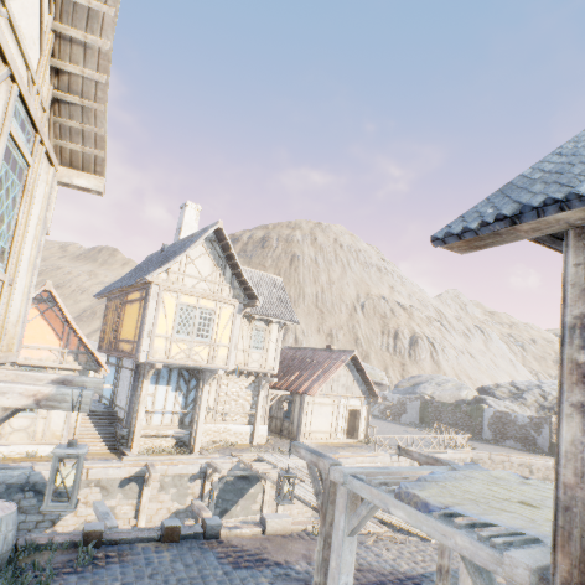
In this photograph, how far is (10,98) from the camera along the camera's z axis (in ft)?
13.4

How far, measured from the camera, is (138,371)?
17.0 metres

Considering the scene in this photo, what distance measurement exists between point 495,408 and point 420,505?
128ft

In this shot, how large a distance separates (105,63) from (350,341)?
71.0m

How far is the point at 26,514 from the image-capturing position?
12527mm

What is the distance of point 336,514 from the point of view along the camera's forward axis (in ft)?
18.7

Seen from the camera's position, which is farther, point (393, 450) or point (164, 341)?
point (393, 450)

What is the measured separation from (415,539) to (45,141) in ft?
41.5

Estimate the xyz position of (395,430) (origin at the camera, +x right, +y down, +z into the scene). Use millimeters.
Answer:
(9349, 12633, 35112)

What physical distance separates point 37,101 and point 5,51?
6.66 ft

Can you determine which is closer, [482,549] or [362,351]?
[482,549]

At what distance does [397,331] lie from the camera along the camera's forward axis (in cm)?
7765

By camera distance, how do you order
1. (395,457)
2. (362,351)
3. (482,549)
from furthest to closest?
(362,351) > (395,457) > (482,549)

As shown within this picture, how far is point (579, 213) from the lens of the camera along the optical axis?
306 cm

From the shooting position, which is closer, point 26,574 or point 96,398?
point 26,574

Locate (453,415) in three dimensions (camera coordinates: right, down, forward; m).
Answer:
(15.95, 12.41, 38.70)

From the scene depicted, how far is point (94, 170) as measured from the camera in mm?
6849

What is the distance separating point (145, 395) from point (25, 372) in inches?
486

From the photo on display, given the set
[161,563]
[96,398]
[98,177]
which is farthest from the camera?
[96,398]

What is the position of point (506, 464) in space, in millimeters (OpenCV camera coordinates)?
(15505, 12558, 28010)

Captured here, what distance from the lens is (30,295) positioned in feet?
19.4

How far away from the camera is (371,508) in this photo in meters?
5.17

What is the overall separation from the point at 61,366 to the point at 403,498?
1454 cm
